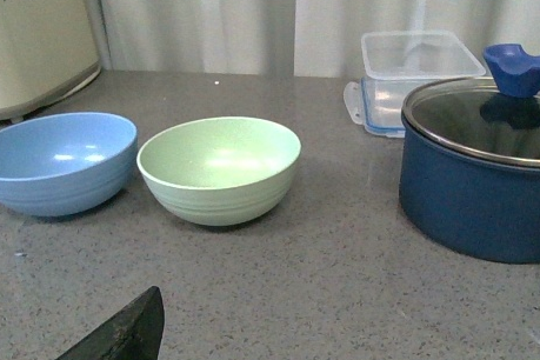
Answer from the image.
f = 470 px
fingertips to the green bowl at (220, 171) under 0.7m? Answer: yes
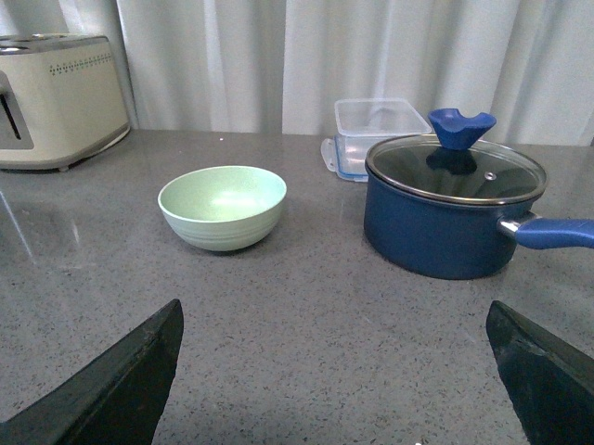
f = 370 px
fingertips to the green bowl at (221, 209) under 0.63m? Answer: yes
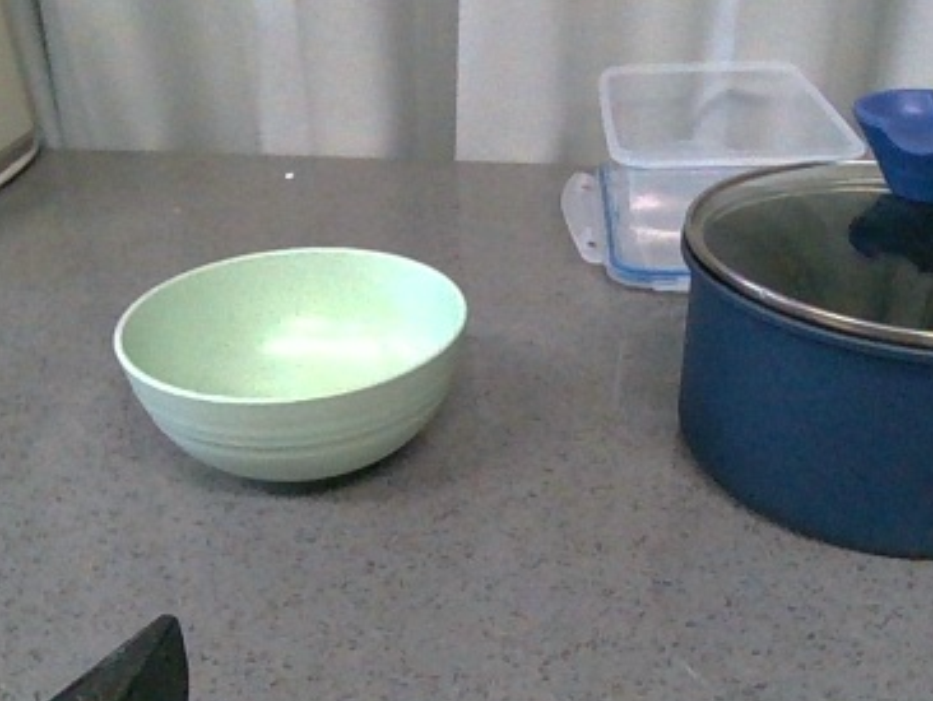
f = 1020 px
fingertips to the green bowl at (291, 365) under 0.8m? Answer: yes
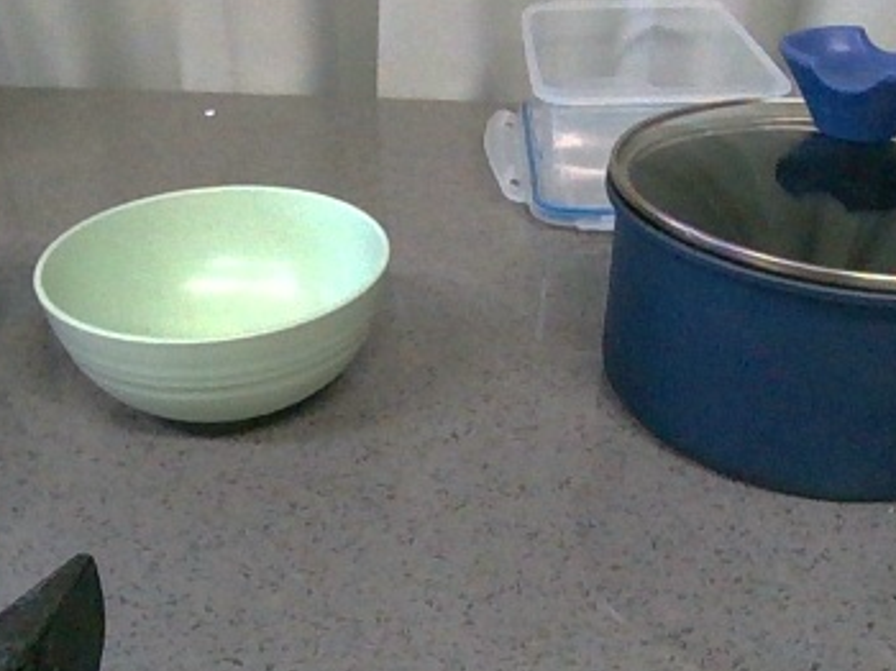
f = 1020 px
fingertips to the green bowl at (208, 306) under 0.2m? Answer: no
